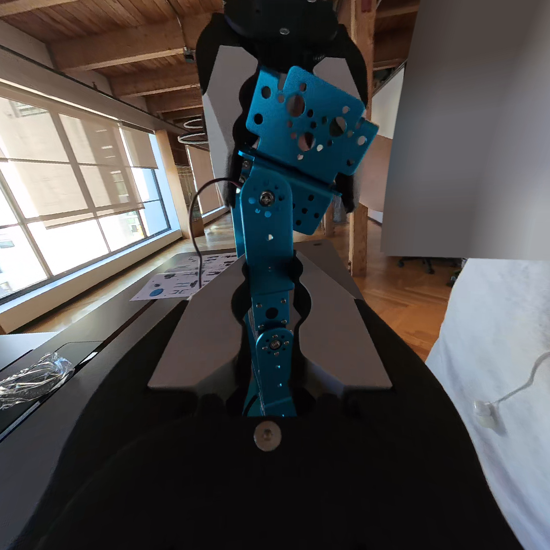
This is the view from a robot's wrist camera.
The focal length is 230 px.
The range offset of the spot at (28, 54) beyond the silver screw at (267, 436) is 3.01 m.
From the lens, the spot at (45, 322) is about 2.93 m away.
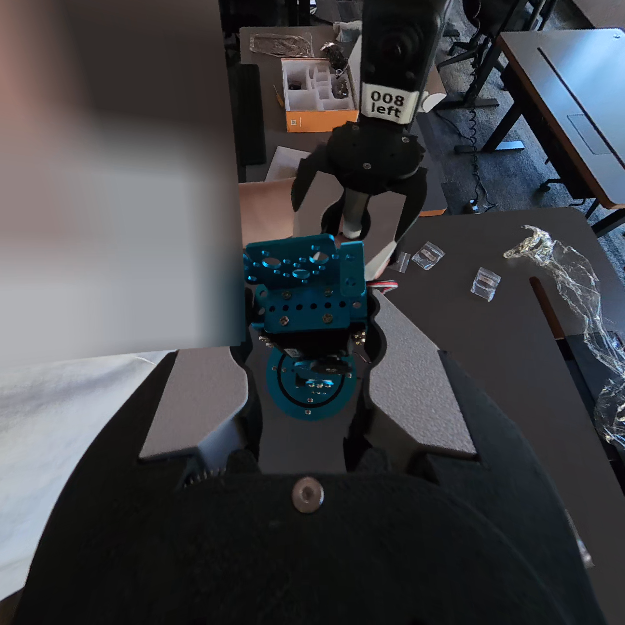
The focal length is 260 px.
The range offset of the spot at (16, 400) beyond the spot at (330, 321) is 0.06 m.
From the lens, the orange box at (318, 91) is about 1.09 m away.
